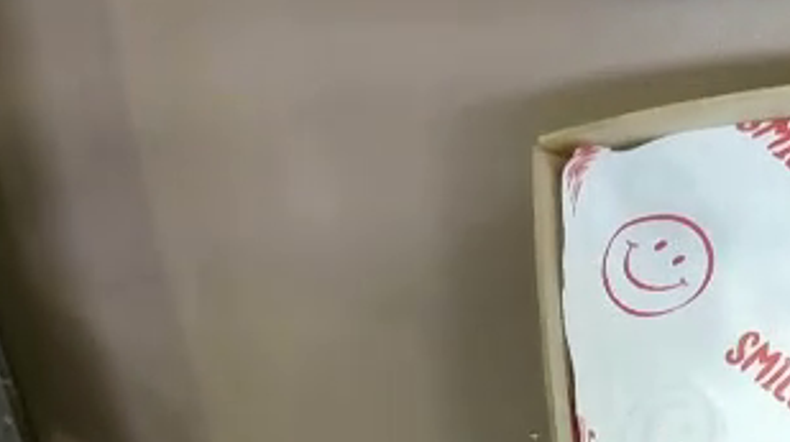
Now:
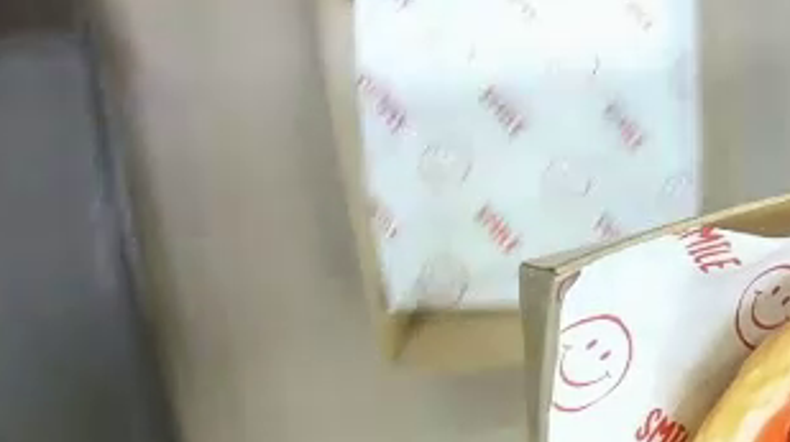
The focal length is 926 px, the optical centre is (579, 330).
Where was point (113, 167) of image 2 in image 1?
out of view
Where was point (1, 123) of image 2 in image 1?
out of view
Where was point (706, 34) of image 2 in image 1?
out of view
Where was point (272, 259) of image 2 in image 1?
out of view
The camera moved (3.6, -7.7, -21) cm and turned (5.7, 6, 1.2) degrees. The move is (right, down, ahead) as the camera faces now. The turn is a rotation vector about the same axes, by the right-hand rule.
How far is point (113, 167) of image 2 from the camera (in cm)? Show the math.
Match in image 1: out of view, so can't triangulate
Depth ≈ 29.9 cm
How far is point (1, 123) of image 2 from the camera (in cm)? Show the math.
Match in image 1: out of view, so can't triangulate
Depth ≈ 28.6 cm
